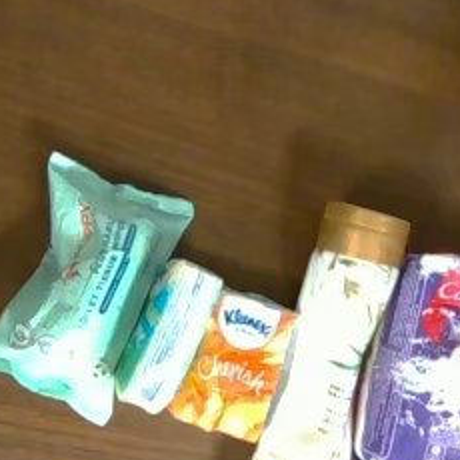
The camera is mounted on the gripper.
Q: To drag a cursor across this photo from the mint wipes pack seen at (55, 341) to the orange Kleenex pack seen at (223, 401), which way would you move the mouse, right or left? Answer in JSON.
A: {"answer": "right"}
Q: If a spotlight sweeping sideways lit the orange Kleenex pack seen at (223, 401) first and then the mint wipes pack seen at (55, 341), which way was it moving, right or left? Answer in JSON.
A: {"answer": "left"}
